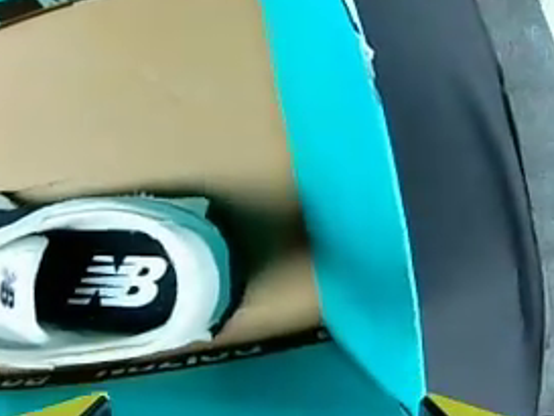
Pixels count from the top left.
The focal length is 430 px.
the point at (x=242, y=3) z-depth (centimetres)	29.1
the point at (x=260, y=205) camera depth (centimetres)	28.6
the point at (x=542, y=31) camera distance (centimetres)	34.0
